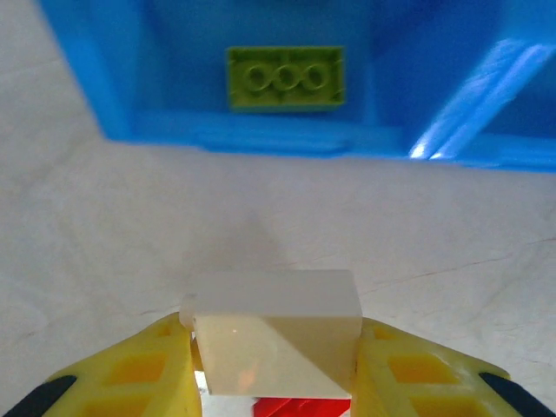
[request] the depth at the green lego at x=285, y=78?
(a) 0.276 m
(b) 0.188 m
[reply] (b) 0.188 m
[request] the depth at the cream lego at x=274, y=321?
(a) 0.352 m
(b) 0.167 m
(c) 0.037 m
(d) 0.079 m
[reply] (d) 0.079 m
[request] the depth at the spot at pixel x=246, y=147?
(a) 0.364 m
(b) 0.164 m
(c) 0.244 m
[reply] (b) 0.164 m
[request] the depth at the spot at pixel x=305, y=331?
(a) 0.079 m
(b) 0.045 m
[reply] (a) 0.079 m
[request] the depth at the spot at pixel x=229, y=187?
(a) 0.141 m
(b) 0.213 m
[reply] (b) 0.213 m
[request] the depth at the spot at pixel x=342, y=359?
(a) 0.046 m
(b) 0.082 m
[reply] (b) 0.082 m
